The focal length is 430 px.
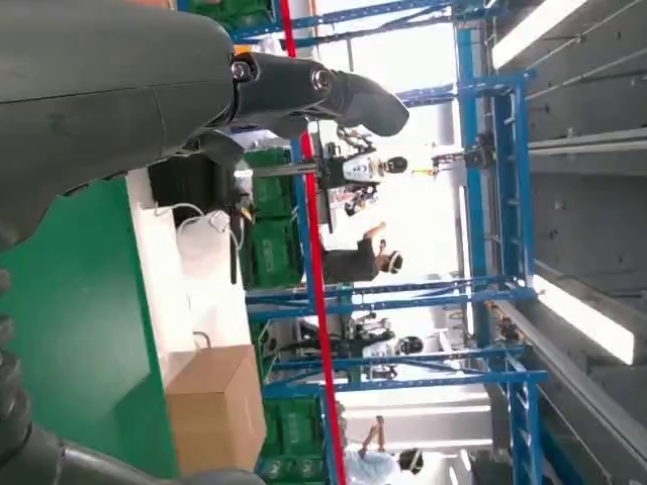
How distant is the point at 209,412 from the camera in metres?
0.73

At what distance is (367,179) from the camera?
4.12 m

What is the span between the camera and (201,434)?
0.74 m

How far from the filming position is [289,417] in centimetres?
263.9
